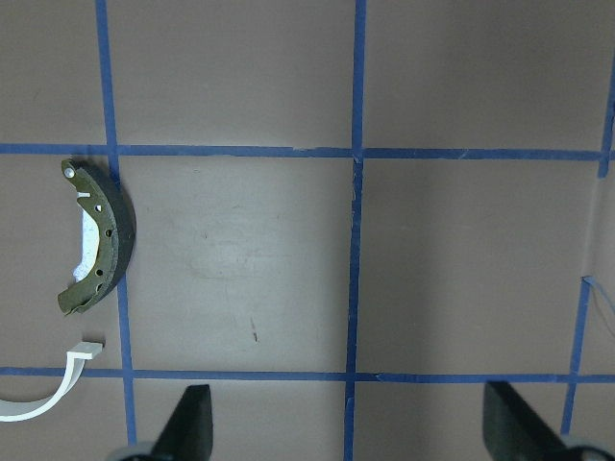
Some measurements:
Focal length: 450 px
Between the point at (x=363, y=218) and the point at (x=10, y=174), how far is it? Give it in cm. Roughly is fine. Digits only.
35
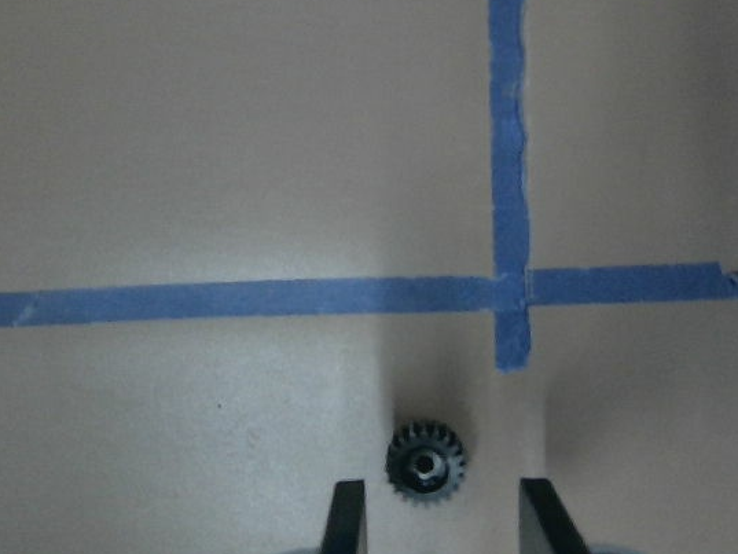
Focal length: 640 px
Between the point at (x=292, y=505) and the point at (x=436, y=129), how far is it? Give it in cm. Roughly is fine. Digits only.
11
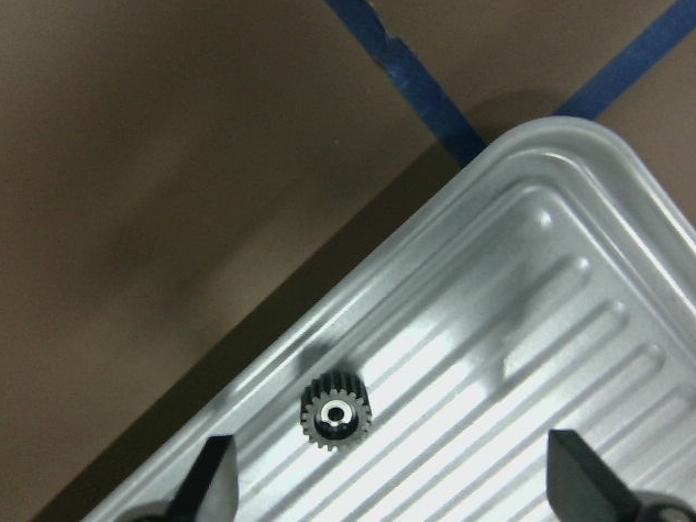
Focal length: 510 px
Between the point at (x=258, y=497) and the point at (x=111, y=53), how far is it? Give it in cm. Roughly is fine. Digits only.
14
